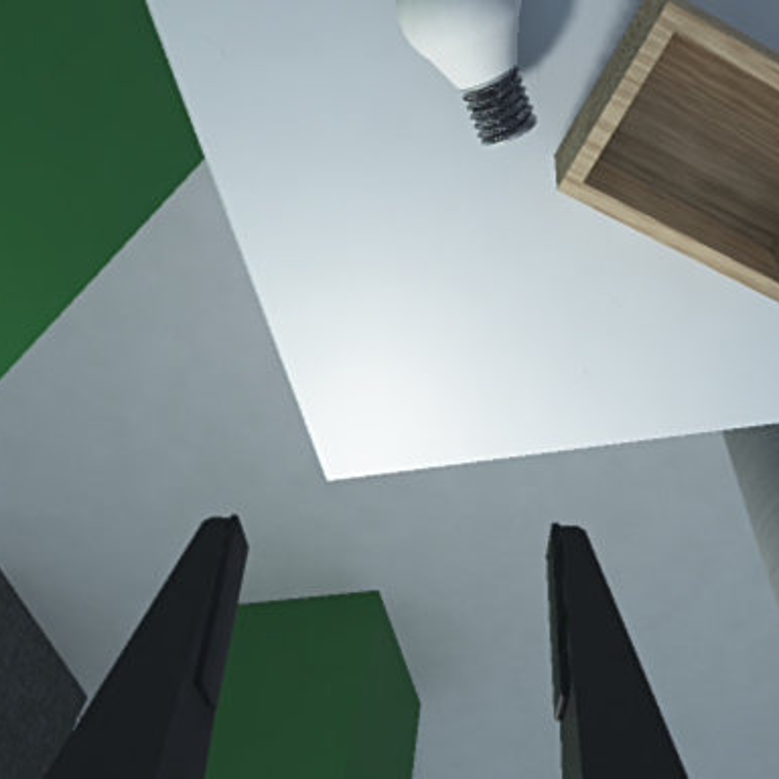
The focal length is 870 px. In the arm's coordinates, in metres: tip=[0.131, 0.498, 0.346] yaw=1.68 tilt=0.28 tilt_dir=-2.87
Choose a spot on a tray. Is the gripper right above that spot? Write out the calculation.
Tray: at (729, 151)
Going straight down, the gripper lands at: (476, 88)
Gap right in the picture ≈ 0.111 m
Gap up in the picture ≈ -0.032 m
Picture right, in the arm's axes = (cos(yaw), sin(yaw)) = (cos(1.68), sin(1.68)) = (-0.109, 0.994)
Picture up, in the arm's axes = (-sin(yaw), cos(yaw)) = (-0.994, -0.109)
Move = gap right × picture right + gap up × picture up = 0.111 × (-0.109, 0.994) + (-0.032) × (-0.994, -0.109) = (0.020, 0.114) m
Goal = tip + move = (0.131, 0.498) + (0.020, 0.114) = (0.151, 0.612) m
Length of the move = √(0.020² + 0.114²) = 0.116 m
Lined up (within 0.02 m)? 0.116 ≥ 0.02, so no
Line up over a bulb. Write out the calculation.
Bulb: at (475, 59)
Going straight down, the gripper lands at: (476, 88)
Gap right in the picture ≈ 0.000 m
Gap up in the picture ≈ 0.012 m
Picture right, in the arm's axes = (cos(yaw), sin(yaw)) = (cos(1.68), sin(1.68)) = (-0.109, 0.994)
Picture up, in the arm's axes = (-sin(yaw), cos(yaw)) = (-0.994, -0.109)
Move = gap right × picture right + gap up × picture up = 0.000 × (-0.109, 0.994) + 0.012 × (-0.994, -0.109) = (-0.012, -0.001) m
Goal = tip + move = (0.131, 0.498) + (-0.012, -0.001) = (0.119, 0.497) m
Length of the move = √((-0.012)² + (-0.001)²) = 0.012 m
Already lined up (within 0.02 m)? 0.012 < 0.02, so yes
